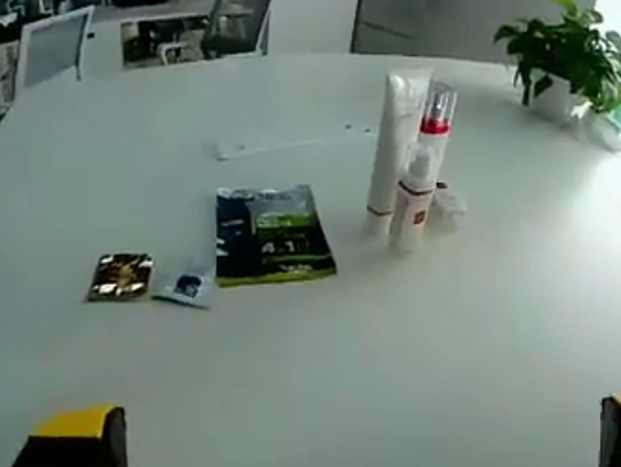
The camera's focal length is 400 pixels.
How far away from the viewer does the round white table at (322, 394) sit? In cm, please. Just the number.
28.4
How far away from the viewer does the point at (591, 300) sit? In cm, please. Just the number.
36.7
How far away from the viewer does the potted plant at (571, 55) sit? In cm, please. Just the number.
77.3
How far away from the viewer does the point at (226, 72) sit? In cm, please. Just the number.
92.9
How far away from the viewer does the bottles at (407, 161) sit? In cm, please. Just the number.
36.9
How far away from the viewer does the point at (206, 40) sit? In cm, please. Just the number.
212.3
